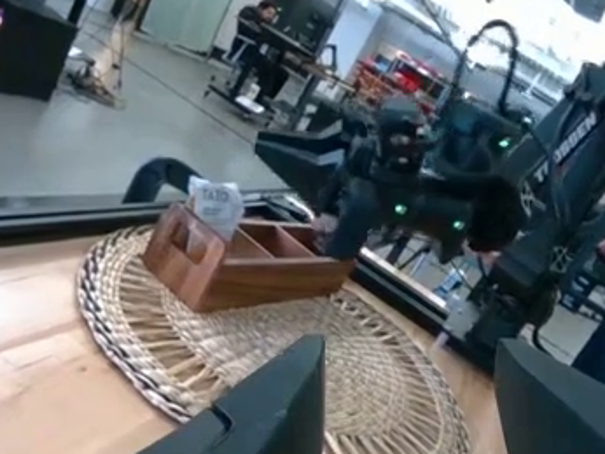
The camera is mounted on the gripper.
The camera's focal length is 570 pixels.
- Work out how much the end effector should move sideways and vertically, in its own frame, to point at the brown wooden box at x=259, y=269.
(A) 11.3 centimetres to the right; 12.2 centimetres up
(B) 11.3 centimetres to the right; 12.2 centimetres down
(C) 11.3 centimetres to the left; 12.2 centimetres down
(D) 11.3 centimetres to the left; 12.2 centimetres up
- C
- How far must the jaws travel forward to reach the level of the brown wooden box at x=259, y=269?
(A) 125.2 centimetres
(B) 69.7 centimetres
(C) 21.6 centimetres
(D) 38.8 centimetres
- D
